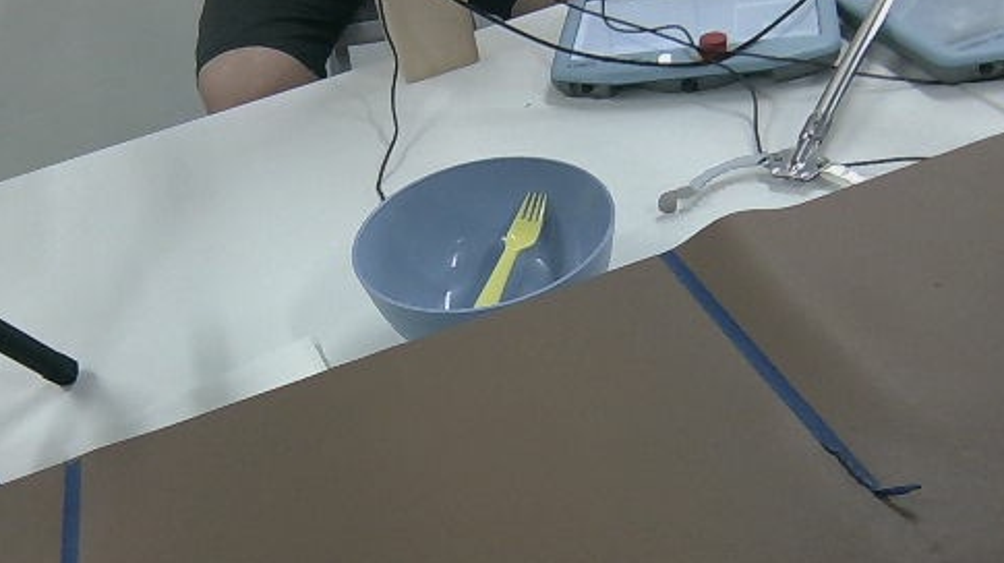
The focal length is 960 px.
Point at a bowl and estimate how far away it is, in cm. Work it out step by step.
Location: (429, 247)
Endpoints: (359, 278), (608, 193)
Size in pixels = √((608 − 359)² + (278 − 193)²) = 263 px
True size ≈ 19.5 cm
Depth = focal length × true size / size in pixels = 960 × 19.5 / 263 = 71.2 cm
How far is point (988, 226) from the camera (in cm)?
58.9
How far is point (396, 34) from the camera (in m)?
1.097
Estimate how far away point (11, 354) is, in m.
0.771
